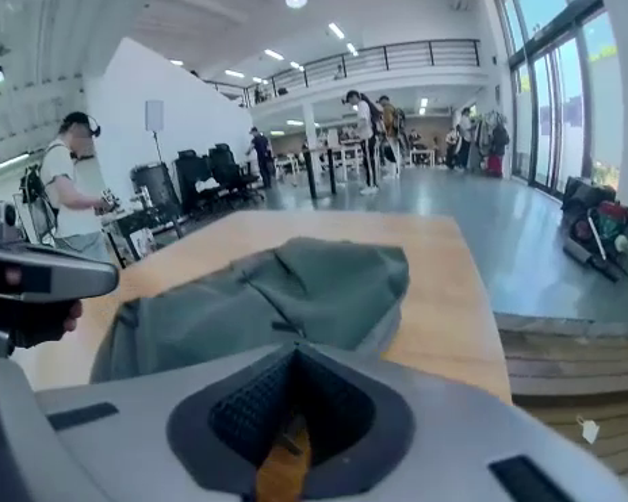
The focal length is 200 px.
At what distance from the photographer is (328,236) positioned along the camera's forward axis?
64.2cm

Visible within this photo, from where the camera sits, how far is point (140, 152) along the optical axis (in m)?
2.402

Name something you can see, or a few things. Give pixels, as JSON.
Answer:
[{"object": "backpack", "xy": [280, 287]}, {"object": "person", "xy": [79, 186]}]

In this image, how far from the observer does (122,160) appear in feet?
7.068

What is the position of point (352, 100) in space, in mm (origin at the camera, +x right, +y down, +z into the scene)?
(598, -2193, 2580)

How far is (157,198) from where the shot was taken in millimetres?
2547

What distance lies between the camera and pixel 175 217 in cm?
158.3

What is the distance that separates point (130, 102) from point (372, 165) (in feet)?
13.301

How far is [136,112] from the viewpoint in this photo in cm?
218.8

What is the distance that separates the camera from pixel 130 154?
7.430 ft

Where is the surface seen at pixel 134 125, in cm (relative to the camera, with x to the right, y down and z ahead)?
(-281.2, -201.3, 222.3)

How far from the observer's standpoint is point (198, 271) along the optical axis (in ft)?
1.726
